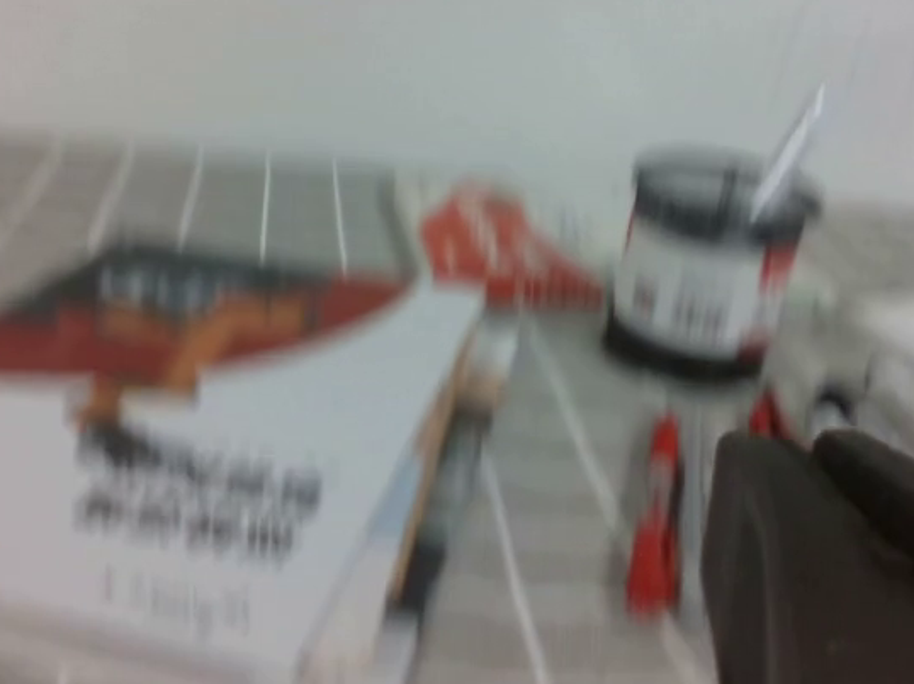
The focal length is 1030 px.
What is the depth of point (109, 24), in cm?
72.9
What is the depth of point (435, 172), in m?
0.78
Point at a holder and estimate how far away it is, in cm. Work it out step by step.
Location: (700, 277)
Edge pixels: (626, 244), (787, 287)
Size in pixels = √((787 − 626)² + (287 − 244)²) = 167 px
Actual size ≈ 7.9 cm
Depth = focal length × actual size / size in pixels = 1030 × 7.9 / 167 = 48.7 cm
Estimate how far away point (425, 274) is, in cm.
58.5
